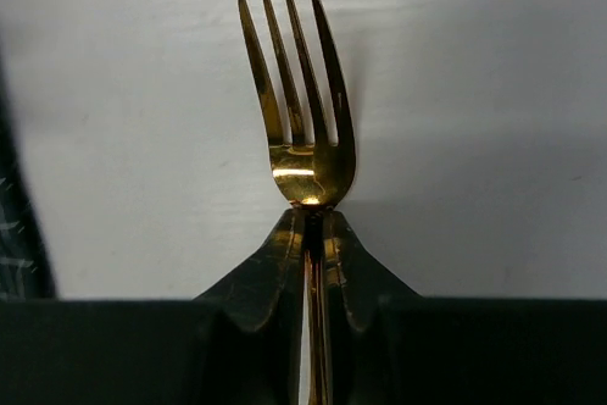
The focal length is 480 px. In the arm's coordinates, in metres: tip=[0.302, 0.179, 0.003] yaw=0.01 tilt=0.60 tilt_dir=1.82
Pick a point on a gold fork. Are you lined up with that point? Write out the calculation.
Gold fork: pixel (313, 173)
Where the gripper would land, going straight down: (313, 221)
Offset right in the image ≈ 0.002 m
Offset up in the image ≈ 0.018 m
Image right, in the arm's axes = (cos(yaw), sin(yaw)) = (cos(0.01), sin(0.01)) = (1.000, 0.010)
Image up, in the arm's axes = (-sin(yaw), cos(yaw)) = (-0.010, 1.000)
Move = offset right × image right + offset up × image up = 0.002 × (1.000, 0.010) + 0.018 × (-0.010, 1.000) = (0.002, 0.018) m
Goal = tip + move = (0.302, 0.179) + (0.002, 0.018) = (0.304, 0.197) m
Length of the move = √(0.002² + 0.018²) = 0.018 m
Lined up (within 0.02 m)? 0.018 < 0.02, so yes
